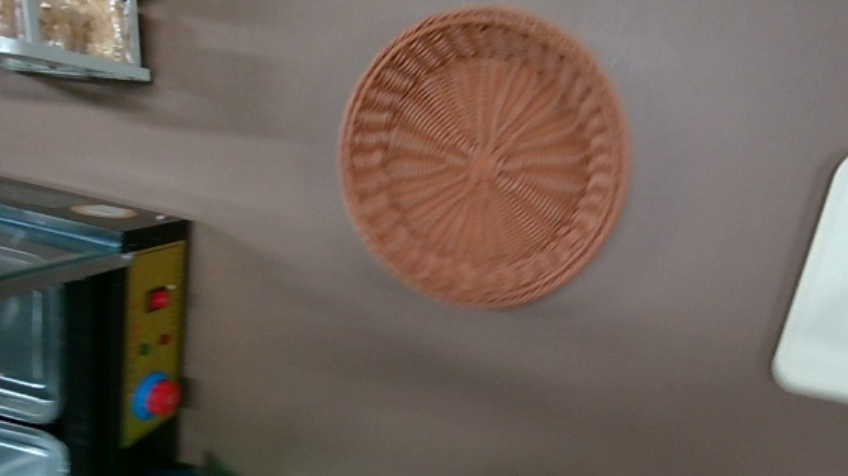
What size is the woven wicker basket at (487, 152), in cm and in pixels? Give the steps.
Actual size ≈ 29.3 cm
Opposite edges: (485, 8), (485, 306)
Size in the image = 306 - 8 = 298 px
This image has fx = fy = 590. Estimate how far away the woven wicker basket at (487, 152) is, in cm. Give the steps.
Depth = focal length * actual size / size in the image = 590 * 29.3 / 298 = 58.0 cm
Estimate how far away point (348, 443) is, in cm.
74.9
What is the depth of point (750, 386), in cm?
66.9
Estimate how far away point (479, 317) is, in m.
0.685
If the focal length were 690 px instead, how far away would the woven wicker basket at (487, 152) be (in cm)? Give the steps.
Depth = focal length * actual size / size in the image = 690 * 29.3 / 298 = 67.8 cm
